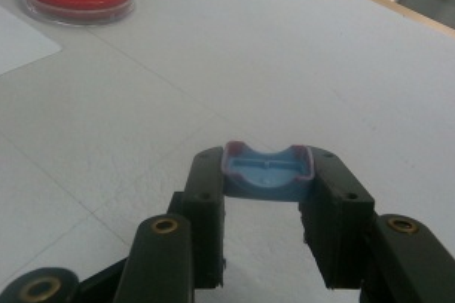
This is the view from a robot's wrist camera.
* **the small blue cap @ <265, 173> range from camera:** 3 inches.
* **the small blue cap @ <265, 173> length estimate:** 1 inch.
